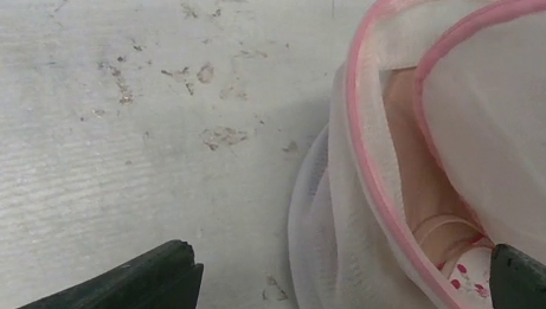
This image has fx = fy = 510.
**Question:** Roughly how far is the spot at x=531, y=219 from the spot at x=399, y=235 in the actual scene? Use inches. Tell me briefly.
**Answer:** roughly 2.0 inches

**Question:** Is the spot at x=23, y=140 out past 21 inches from the camera? True or false?
**Answer:** false

**Question:** The spot at x=531, y=219: more than 4 inches from the lens or not? True or false?
**Answer:** true

